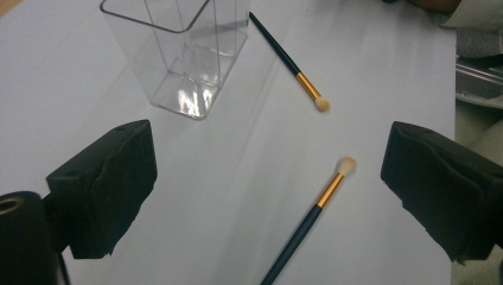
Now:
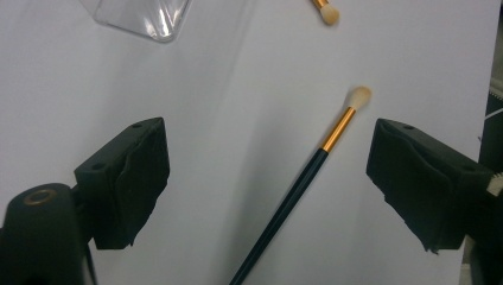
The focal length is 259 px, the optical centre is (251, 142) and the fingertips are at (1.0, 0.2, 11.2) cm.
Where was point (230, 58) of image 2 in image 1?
[247, 133]
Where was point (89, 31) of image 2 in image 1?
[145, 110]
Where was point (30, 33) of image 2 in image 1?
[104, 111]
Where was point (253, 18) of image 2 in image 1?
[265, 104]
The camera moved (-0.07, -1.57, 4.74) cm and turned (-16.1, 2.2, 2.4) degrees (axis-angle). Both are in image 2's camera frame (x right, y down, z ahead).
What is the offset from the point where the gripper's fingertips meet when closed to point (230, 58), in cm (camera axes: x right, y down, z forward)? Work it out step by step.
Same point in image 1: (247, 133)
Lens distortion: small
Without the rotation = (247, 133) rotated by (16.1, -2.2, -2.4) degrees = (235, 58)
Parallax in x = 235 − 230 = 5 px, too small to triangulate
Depth ≈ 18.3 cm
Right of the camera = (x − centre x) × depth / focal length = (230 − 251) × 18.3 / 259 = -1.5 cm
Down from the camera = (y − centre y) × depth / focal length = (58 − 142) × 18.3 / 259 = -5.9 cm
From the fingertips = (right, down, depth) − fingertips = (-1.5, -5.9, 18.3) − (1.0, 0.2, 11.2) = (-2.5, -6.1, 7.1) cm
Between the fingers? no
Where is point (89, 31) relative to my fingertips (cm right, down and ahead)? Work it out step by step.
Same point in image 1: (145, 110)
Lens distortion: small
Without the rotation = (145, 110) rotated by (16.1, -2.2, -2.4) degrees = (121, 35)
Parallax in x = 121 − 89 = 32 px
Pixels from centre = 121 − 251 = -130 px
Depth = (focal length × move right − pixels from centre × move ahead) / parallax = (259 × (-0.07) − (-130) × 4.74) / 32 = (-18.13 − (-616.2)) / 32 = 598.07 / 32 = 18.7 cm
Right of the camera ≈ -11.9 cm
Down from the camera ≈ -8.2 cm
From the fingertips = (right, down, depth) − fingertips = (-11.9, -8.2, 18.7) − (1.0, 0.2, 11.2) = (-12.9, -8.4, 7.5) cm
Between the fingers? no
